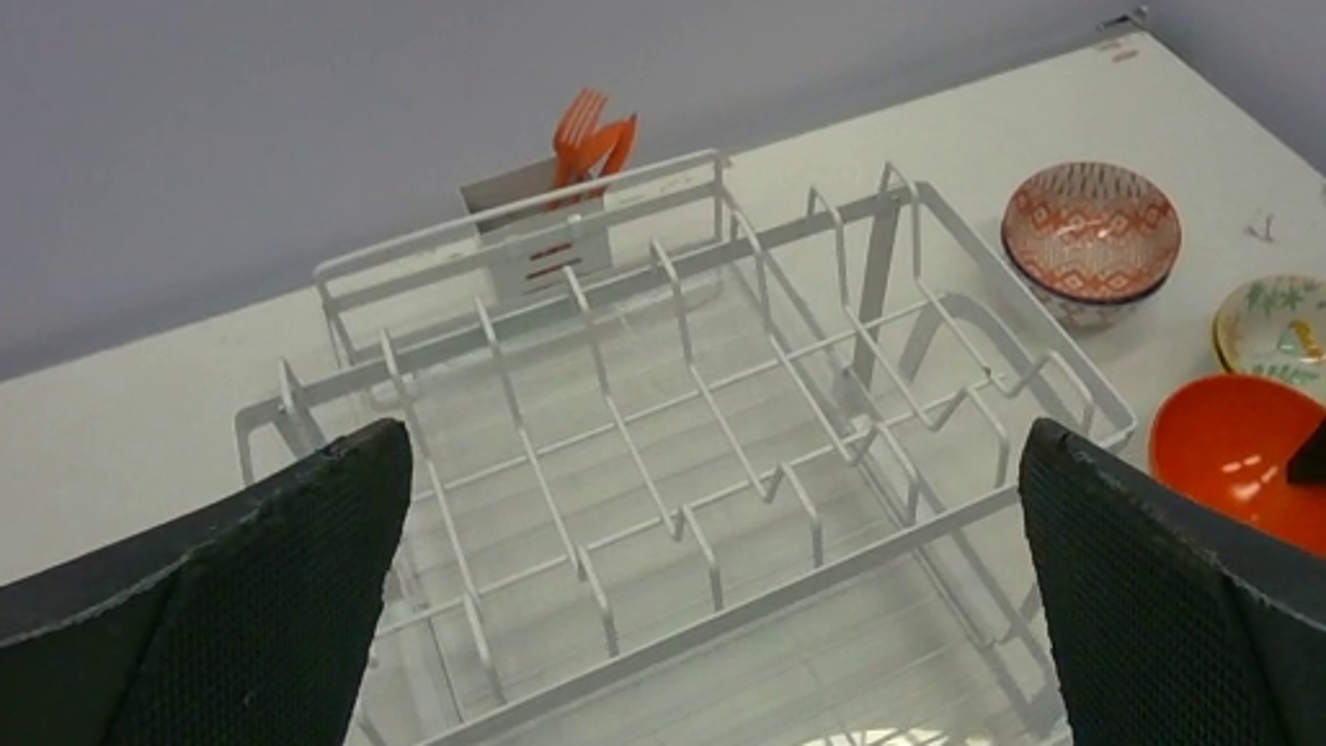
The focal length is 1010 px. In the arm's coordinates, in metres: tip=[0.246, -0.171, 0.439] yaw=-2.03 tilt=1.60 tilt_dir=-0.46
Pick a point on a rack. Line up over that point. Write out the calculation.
Rack: pixel (710, 667)
Where the gripper would land: below the image
Offset right in the image ≈ -0.012 m
Offset up in the image ≈ 0.160 m
Image right, in the arm's axes = (cos(yaw), sin(yaw)) = (cos(-2.03), sin(-2.03)) = (-0.443, -0.896)
Image up, in the arm's axes = (-sin(yaw), cos(yaw)) = (0.896, -0.443)
Move = offset right × image right + offset up × image up = -0.012 × (-0.443, -0.896) + 0.160 × (0.896, -0.443) = (0.149, -0.060) m
Target = tip + move = (0.246, -0.171) + (0.149, -0.060) = (0.395, -0.231) m
Length of the move = √(0.149² + (-0.060)²) = 0.161 m
Lined up to begin with (within 0.02 m)? 0.161 ≥ 0.02, so no
